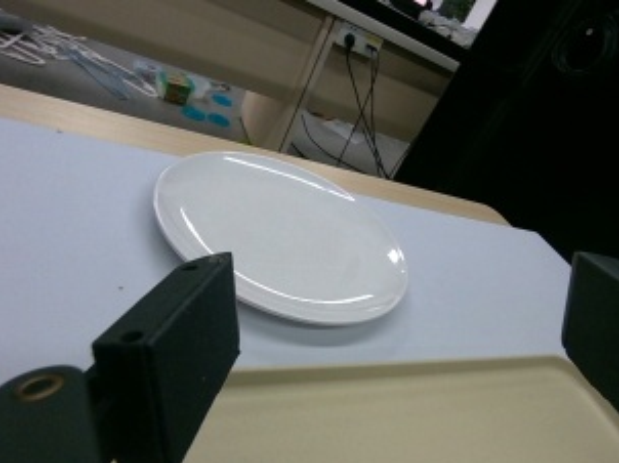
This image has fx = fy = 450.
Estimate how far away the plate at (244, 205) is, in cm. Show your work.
Physical size ~ 19.7 cm
Edge pixels: (156, 189), (404, 287)
Size in the image = sqrt((404 - 156)**2 + (287 - 189)**2) = 267 px
Distance from the camera = focal length * physical size / size in the image = 450 * 19.7 / 267 = 33.2 cm
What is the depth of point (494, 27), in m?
1.240
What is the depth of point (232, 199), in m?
0.362
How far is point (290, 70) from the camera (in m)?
1.497
